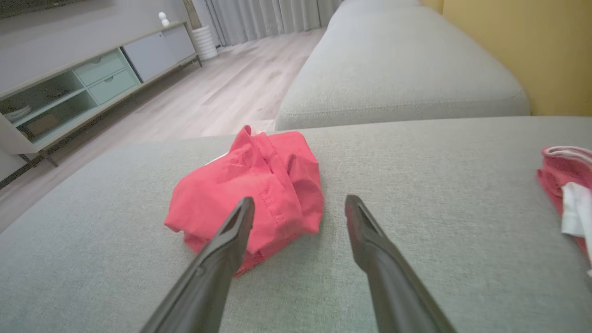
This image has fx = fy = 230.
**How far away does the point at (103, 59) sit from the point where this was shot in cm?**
170.3 cm.

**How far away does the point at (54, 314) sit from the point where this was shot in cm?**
22.7 cm.

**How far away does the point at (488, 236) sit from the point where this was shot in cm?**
18.8 cm.

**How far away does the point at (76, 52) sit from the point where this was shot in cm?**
177.9 cm.

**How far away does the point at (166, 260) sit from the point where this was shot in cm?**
24.0 cm.

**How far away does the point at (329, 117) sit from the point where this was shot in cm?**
52.5 cm.

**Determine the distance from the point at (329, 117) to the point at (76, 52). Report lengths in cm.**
245.8 cm.

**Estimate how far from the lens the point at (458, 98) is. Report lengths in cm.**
44.5 cm.

